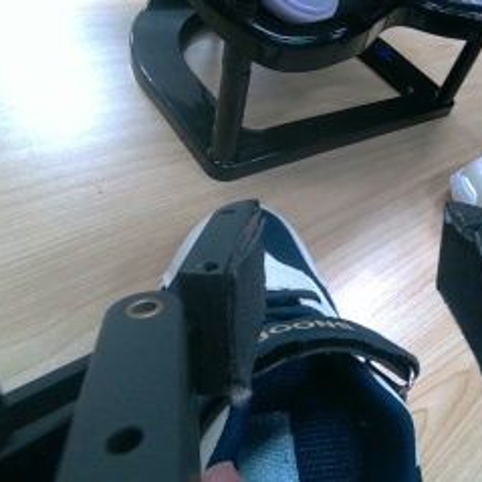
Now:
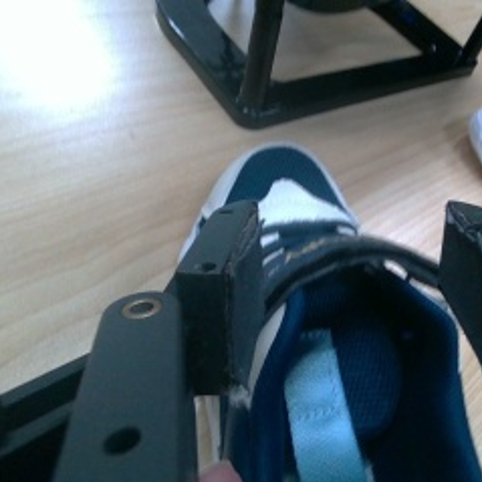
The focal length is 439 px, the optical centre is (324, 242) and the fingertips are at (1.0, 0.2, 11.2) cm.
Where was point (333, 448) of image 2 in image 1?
out of view
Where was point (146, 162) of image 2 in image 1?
[113, 219]
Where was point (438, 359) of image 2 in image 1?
[393, 453]
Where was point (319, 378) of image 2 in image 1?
[274, 468]
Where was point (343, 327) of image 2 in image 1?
[302, 410]
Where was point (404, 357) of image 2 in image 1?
[362, 446]
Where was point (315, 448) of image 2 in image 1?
out of view
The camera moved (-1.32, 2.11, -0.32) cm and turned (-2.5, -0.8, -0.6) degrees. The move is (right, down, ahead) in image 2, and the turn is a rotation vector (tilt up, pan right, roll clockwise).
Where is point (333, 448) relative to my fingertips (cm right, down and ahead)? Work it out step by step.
Match in image 1: out of view, so can't triangulate
Depth: about 13.1 cm
Right of the camera = (x - centre x) * depth / focal length = (333 - 324) * 13.1 / 439 = 0.3 cm
Down from the camera = (y - centre y) * depth / focal length = (448 - 242) * 13.1 / 439 = 6.1 cm
From the fingertips = (right, down, depth) - fingertips = (0.3, 6.1, 13.1) - (1.0, 0.2, 11.2) = (-0.7, 5.9, 1.9) cm
Would closing now pinch that exact spot? no
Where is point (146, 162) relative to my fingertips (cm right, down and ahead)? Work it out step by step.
Match in image 1: (113, 219)
Lens distortion: small
Corrected for the turn = (113, 219) rotated by (2.5, 0.8, 0.6) degrees = (120, 198)
Shift in y = 198 - 162 = 36 px
Pixels from centre = 198 - 242 = -44 px
Depth = (focal length * move down - pixels from centre * move ahead) / shift = (439 * 2.11 - (-44) * (-0.32)) / 36 = (926.29 - 14.08) / 36 = 912.21 / 36 = 25.3 cm
Right of the camera = (x - centre x) * depth / focal length = (146 - 324) * 25.3 / 439 = -10.3 cm
Down from the camera = (y - centre y) * depth / focal length = (162 - 242) * 25.3 / 439 = -4.6 cm
From the fingertips = (right, down, depth) - fingertips = (-10.3, -4.6, 25.3) - (1.0, 0.2, 11.2) = (-11.3, -4.8, 14.1) cm
Would closing now pinch that exact spot? no
